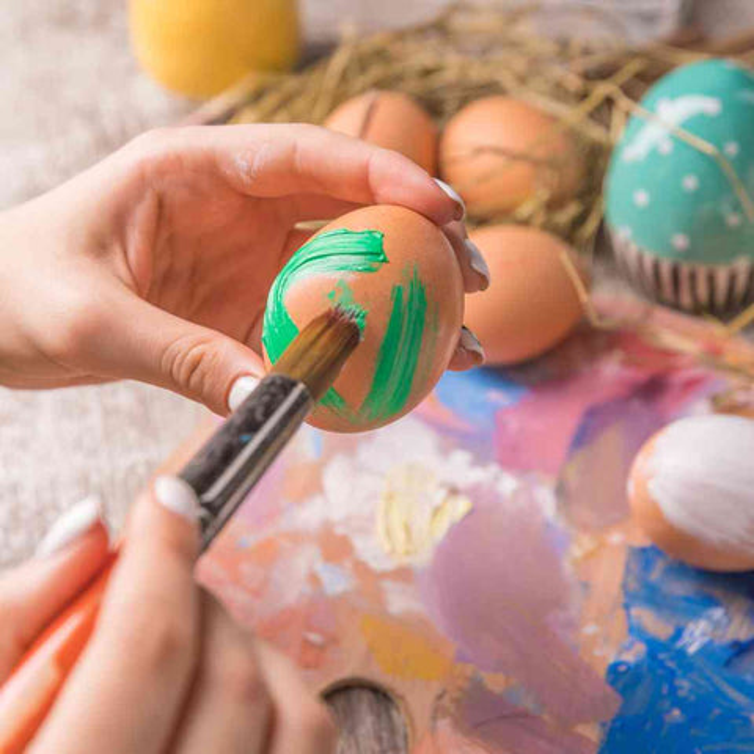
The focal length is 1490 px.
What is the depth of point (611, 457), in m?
0.455
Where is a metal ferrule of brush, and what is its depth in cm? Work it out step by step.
Position in the image: (245, 450)
Edge pixels: (201, 547), (294, 380)
Apparent span = sqrt((294 - 201)^2 + (547 - 380)^2) = 191 px
Physical span: about 3.7 cm
Distance = focal length * physical span / apparent span = 1490 * 3.7 / 191 = 28.9 cm
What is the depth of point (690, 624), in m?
0.412
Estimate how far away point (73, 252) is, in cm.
36.9
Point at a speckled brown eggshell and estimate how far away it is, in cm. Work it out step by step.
Position in the image: (377, 303)
Edge pixels: (354, 431), (415, 212)
Apparent span = sqrt((415 - 354)^2 + (431 - 212)^2) = 227 px
Physical span: about 5.3 cm
Distance = focal length * physical span / apparent span = 1490 * 5.3 / 227 = 34.8 cm
